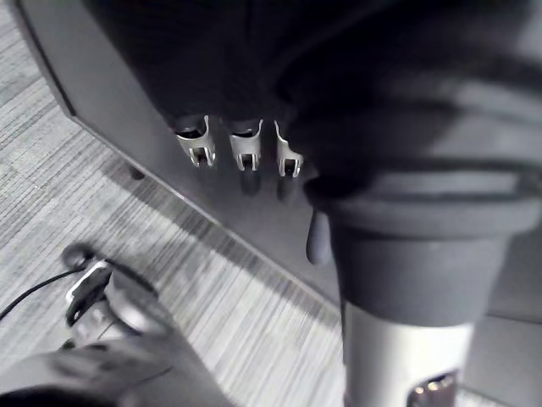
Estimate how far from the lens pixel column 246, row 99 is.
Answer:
7.5 cm.
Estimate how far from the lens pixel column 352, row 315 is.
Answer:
7.5 cm.
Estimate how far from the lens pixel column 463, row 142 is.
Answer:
5.0 cm.
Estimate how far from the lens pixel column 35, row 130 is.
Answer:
55.0 cm.
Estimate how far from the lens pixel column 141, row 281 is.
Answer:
57.6 cm.
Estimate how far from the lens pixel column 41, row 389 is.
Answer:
17.0 cm.
